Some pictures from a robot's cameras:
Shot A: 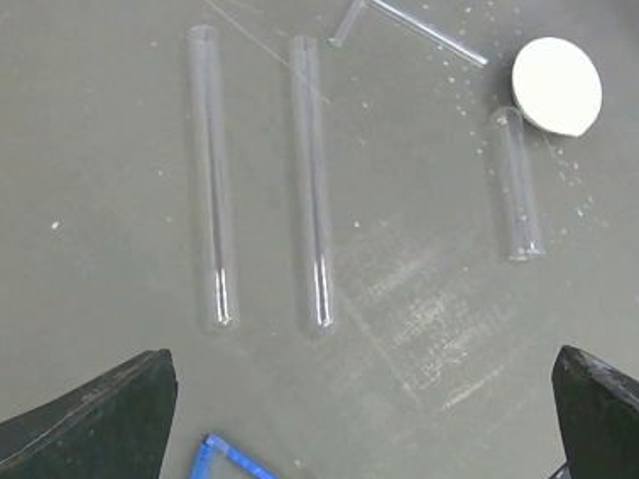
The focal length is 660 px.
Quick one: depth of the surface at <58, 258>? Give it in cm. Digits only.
36.3
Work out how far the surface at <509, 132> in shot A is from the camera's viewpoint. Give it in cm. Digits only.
43.6
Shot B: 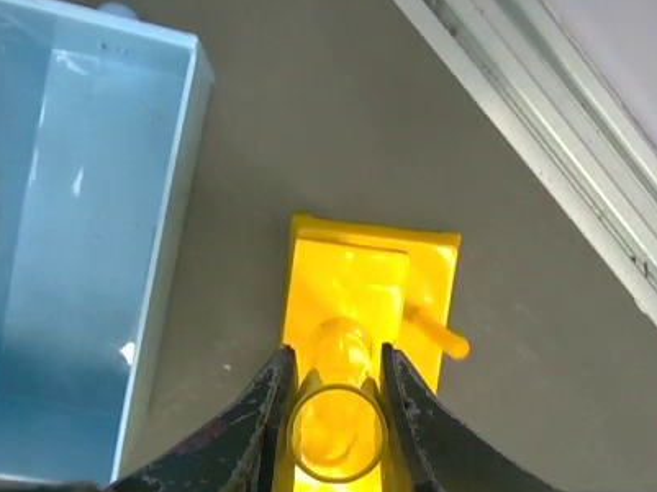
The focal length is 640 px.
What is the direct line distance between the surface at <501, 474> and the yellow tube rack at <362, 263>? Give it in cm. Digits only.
12.6
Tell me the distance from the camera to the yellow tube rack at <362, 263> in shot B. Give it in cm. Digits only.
20.0
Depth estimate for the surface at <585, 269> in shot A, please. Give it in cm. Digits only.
42.1
